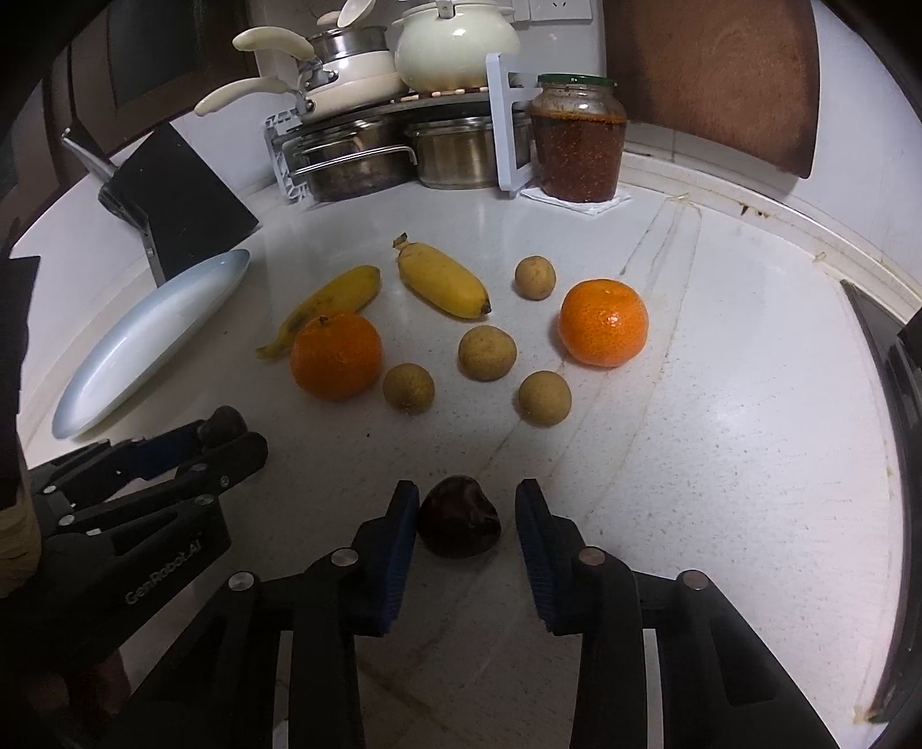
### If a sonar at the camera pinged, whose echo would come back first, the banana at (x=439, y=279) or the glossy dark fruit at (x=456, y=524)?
The glossy dark fruit.

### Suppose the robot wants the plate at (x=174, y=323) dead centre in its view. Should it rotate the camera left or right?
Left.

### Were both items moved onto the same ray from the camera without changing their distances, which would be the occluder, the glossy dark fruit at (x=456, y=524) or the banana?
The glossy dark fruit.

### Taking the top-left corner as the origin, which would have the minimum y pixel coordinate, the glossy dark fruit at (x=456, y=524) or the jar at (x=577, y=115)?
The jar.

